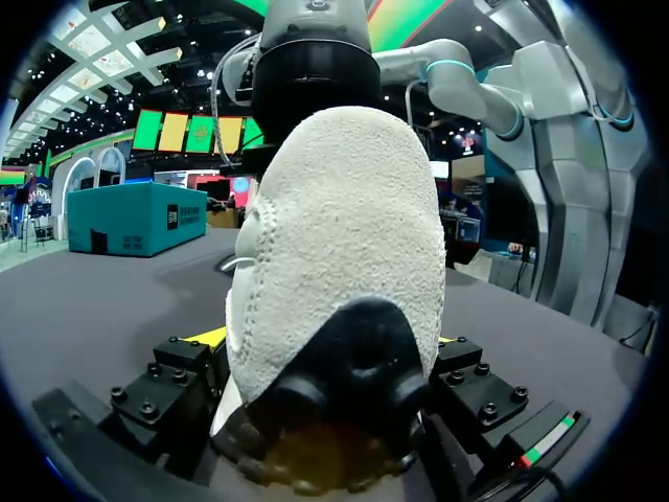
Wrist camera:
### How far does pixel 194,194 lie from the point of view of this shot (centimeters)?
52.8 cm

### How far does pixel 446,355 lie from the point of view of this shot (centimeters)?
6.7 cm

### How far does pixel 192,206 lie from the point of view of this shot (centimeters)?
52.1 cm

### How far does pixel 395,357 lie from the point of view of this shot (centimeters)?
4.6 cm

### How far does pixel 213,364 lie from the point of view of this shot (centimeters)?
7.0 cm

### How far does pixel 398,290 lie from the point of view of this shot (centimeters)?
5.1 cm

